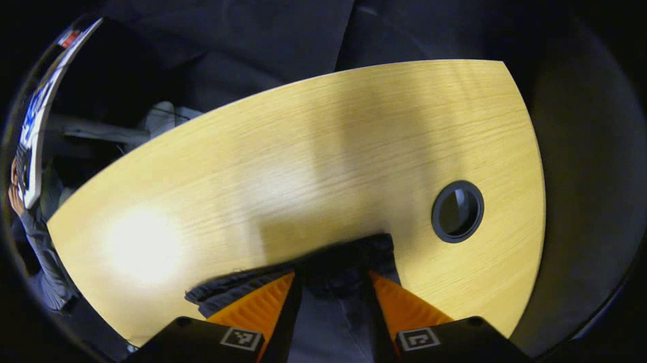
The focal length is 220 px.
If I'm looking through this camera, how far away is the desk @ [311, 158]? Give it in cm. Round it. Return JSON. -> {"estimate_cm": 15}
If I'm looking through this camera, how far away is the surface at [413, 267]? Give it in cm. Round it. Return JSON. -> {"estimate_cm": 16}
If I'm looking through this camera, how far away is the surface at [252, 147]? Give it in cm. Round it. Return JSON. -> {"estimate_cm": 15}
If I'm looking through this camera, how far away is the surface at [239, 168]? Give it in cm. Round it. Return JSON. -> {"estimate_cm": 15}
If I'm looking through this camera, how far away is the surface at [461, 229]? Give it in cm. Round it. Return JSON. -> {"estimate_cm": 15}
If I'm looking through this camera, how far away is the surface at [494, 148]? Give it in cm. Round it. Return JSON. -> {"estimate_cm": 15}
